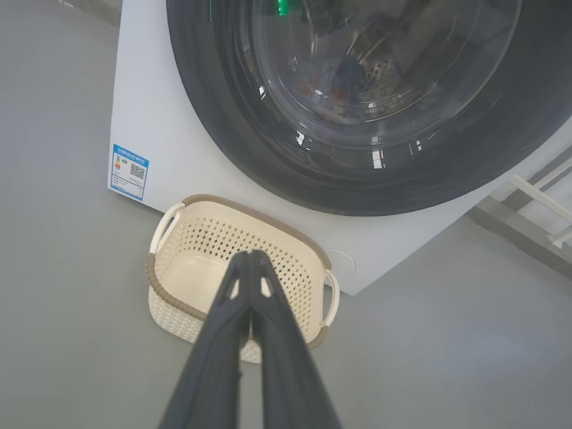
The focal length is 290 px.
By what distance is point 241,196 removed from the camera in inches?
19.44

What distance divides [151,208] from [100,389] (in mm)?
300

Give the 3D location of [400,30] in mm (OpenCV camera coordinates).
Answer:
(130, -211, 334)

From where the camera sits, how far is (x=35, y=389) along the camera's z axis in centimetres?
28.5

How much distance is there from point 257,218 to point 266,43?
268 millimetres

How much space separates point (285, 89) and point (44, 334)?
0.427 m

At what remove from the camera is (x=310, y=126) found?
0.398 meters

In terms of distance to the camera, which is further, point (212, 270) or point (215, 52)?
point (212, 270)

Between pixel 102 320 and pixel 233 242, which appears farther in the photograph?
pixel 233 242

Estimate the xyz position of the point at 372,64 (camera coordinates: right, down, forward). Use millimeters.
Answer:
(106, -186, 361)

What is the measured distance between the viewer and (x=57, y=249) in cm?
39.0

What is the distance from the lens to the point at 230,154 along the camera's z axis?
0.402 metres

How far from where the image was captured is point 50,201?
0.425m

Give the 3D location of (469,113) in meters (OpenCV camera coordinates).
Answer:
(0.208, -0.115, 0.343)

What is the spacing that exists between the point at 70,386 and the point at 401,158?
1.584 feet

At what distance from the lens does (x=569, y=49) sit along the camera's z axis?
285mm

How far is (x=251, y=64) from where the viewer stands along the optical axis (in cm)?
33.9

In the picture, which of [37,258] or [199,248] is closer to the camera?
[37,258]

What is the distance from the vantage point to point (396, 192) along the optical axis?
405mm

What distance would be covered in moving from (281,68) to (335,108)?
0.290 feet

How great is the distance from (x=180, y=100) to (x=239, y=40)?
0.400 feet
